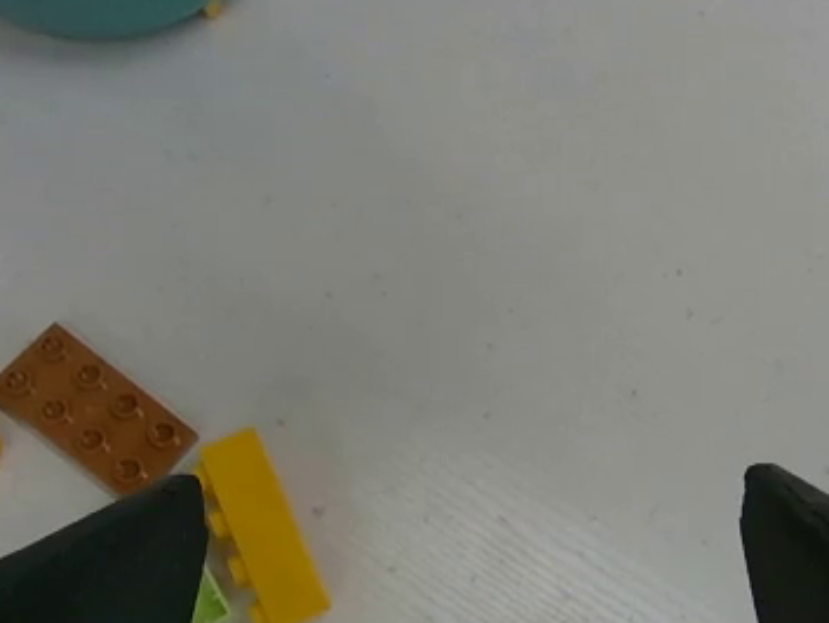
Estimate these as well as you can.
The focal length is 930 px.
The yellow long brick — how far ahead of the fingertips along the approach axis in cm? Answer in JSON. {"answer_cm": 6.8}
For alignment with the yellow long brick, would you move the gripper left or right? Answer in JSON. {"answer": "left"}
